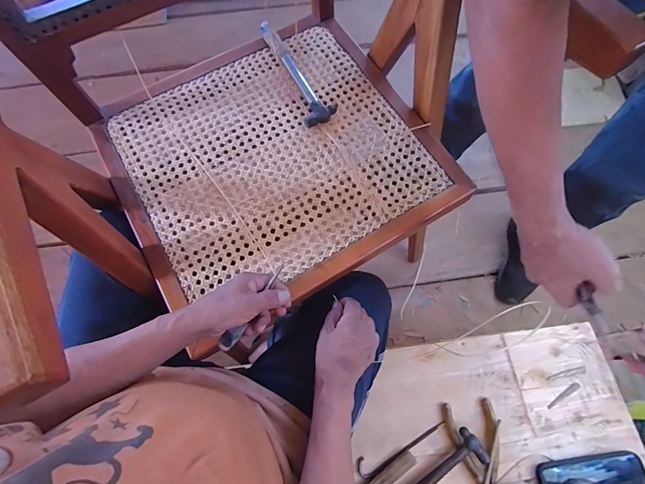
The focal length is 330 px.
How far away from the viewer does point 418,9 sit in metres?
0.459

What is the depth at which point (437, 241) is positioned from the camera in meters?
0.992

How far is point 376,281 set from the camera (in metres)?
0.576

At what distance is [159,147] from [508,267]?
0.937 m

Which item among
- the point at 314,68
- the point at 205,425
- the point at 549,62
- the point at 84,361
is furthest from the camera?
the point at 314,68

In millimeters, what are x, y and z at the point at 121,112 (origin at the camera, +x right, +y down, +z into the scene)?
(-349, -225, 568)

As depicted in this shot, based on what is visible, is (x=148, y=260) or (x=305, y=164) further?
(x=305, y=164)

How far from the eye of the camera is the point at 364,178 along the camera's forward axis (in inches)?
21.31

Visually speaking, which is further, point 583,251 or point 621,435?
point 621,435

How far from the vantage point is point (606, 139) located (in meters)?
0.663

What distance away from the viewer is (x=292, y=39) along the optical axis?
0.631 meters

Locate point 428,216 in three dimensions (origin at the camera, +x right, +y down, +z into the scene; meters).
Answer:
(0.169, -0.041, 0.522)

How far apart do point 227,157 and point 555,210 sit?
18.32 inches

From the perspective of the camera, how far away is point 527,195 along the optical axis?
33.7cm

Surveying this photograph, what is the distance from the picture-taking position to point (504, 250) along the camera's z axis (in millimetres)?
988

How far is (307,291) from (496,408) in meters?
0.379

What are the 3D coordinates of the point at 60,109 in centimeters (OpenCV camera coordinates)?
(-85.1, -43.0, 106.3)

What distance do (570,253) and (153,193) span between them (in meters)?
0.574

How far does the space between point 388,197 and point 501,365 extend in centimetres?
35.7

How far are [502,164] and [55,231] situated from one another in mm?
485

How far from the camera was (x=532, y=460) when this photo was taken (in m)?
0.515

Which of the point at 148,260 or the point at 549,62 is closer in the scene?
the point at 549,62

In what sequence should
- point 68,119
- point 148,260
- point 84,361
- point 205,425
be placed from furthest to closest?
point 68,119
point 148,260
point 84,361
point 205,425
